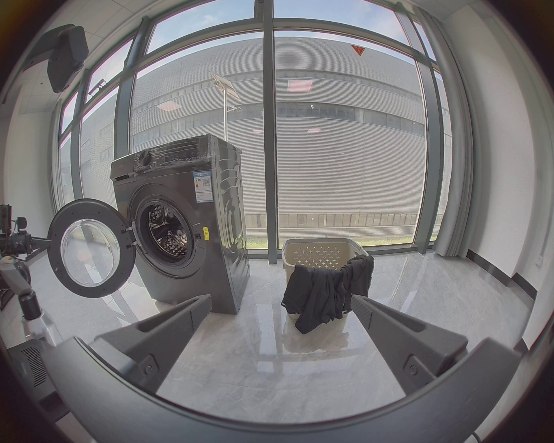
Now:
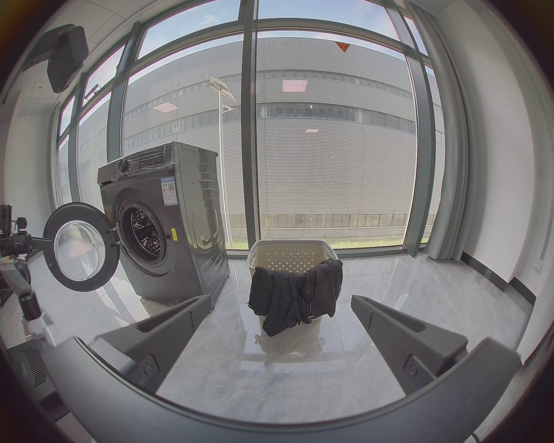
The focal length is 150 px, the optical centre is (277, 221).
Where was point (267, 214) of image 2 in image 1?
[286, 213]
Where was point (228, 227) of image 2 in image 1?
[245, 226]
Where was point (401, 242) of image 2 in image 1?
[410, 240]
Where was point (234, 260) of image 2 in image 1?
[252, 260]
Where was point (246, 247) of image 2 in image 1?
[263, 246]
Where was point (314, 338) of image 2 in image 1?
[345, 332]
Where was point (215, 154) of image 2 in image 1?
[240, 151]
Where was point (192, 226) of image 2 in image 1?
[224, 225]
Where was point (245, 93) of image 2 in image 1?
[267, 91]
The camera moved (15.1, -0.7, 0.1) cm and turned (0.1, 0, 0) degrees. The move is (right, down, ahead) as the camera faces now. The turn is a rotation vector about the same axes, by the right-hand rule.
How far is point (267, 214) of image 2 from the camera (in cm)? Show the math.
In image 1: (286, 213)
Lens distortion: small
With the camera's turn undone = (286, 213) rotated by (-0.1, 0, 0) degrees = (286, 213)
Disparity in x = 286 − 267 = 19 px
Pixels from centre = 286 − 277 = 9 px
Depth = (focal length × move right − pixels from centre × move ahead) / disparity = (150 × 15.1 − 9 × 0.1) / 19 = (2265 − 0.9) / 19 = 2264.1 / 19 = 119.2 cm
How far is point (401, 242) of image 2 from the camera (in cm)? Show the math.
In image 1: (410, 240)
Lens distortion: too large to triangulate
Depth by eye ≈ 123.7 cm
